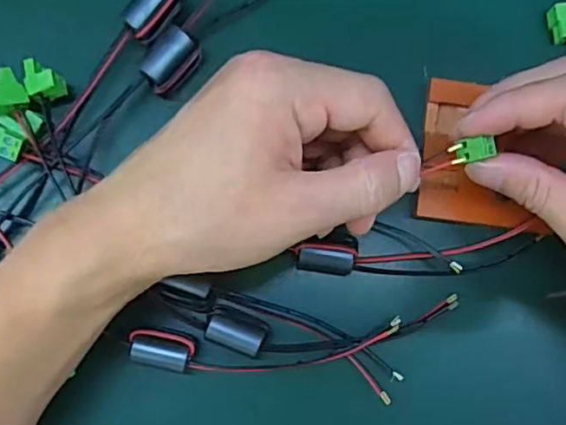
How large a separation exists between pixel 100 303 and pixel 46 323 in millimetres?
21

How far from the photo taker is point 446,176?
1.031 ft

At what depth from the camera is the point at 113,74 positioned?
32.0 cm

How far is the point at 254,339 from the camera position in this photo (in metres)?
0.292

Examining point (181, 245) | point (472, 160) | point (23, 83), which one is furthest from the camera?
point (23, 83)

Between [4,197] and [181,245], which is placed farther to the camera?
[4,197]

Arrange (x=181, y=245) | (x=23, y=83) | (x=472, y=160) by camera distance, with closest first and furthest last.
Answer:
(x=181, y=245) → (x=472, y=160) → (x=23, y=83)

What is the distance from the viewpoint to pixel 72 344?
247 mm

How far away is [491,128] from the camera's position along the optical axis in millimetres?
252

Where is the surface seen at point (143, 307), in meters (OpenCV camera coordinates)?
(-0.069, 0.050, 0.301)

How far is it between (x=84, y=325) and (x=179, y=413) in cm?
9.0

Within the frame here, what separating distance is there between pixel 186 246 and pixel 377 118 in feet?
0.307

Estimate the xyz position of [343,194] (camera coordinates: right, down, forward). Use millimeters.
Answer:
(25, -5, 235)

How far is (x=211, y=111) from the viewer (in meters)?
0.230

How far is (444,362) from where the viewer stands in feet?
1.078

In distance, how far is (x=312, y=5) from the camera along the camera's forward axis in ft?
1.107

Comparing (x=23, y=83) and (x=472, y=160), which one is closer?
(x=472, y=160)

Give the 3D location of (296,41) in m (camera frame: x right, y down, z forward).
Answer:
(0.009, -0.086, 0.336)

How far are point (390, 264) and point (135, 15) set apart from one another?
173mm

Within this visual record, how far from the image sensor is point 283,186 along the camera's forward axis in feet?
0.747

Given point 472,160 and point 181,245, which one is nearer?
point 181,245

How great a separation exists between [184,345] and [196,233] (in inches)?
3.54
